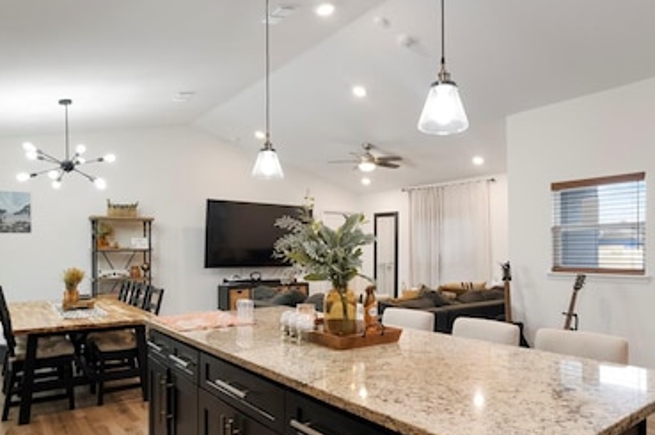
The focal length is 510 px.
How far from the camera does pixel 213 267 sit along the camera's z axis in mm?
8152

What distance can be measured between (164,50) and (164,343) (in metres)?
2.52

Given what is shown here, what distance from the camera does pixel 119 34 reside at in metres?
3.72

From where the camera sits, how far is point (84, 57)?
13.4 feet

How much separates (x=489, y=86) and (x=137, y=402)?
4317 mm

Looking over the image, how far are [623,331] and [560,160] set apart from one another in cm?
170

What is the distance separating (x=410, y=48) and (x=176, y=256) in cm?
494

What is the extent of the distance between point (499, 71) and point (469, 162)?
2.52 meters

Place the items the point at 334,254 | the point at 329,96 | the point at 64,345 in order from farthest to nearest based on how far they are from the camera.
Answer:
the point at 329,96
the point at 64,345
the point at 334,254

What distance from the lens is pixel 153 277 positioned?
25.7ft

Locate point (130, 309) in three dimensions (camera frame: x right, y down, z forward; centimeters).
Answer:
(-184, 89, 496)

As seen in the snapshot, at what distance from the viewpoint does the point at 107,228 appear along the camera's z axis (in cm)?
748

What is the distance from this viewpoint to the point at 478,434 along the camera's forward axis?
3.42 ft

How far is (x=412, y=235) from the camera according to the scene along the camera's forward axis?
8514 millimetres

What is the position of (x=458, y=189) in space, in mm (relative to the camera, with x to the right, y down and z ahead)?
(2043, -418, 7816)

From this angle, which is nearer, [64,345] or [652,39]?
[652,39]

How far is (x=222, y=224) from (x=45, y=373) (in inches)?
145

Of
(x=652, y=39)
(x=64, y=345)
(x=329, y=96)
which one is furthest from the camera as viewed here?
(x=329, y=96)

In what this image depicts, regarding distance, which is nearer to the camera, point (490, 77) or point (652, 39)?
point (652, 39)

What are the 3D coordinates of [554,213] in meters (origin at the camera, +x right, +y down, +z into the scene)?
(2.24, -0.03, 4.87)

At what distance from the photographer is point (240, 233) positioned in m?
8.31

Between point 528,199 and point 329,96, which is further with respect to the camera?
point 329,96

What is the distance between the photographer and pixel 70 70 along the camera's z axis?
4.32m
